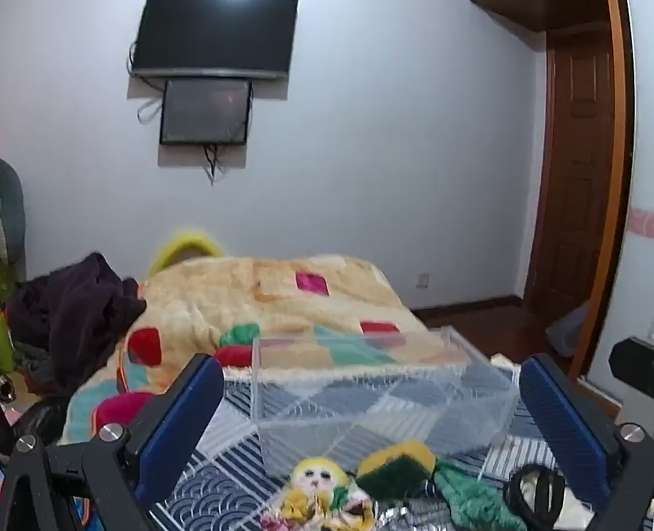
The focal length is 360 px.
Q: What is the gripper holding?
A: The gripper isn't holding anything.
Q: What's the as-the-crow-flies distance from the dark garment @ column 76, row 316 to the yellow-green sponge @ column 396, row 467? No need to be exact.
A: 0.7 meters
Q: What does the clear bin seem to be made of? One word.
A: Plastic
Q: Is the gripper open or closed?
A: Wide open
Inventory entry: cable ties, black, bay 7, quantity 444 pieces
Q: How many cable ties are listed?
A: The entry lists 444 pieces.
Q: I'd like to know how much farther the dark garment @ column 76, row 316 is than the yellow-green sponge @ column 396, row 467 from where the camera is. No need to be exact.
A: 0.4 meters
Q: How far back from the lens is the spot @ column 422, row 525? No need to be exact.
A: 0.2 meters
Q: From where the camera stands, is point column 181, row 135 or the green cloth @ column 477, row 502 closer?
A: The green cloth @ column 477, row 502
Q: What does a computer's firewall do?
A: It filters network traffic to block unwanted connections.
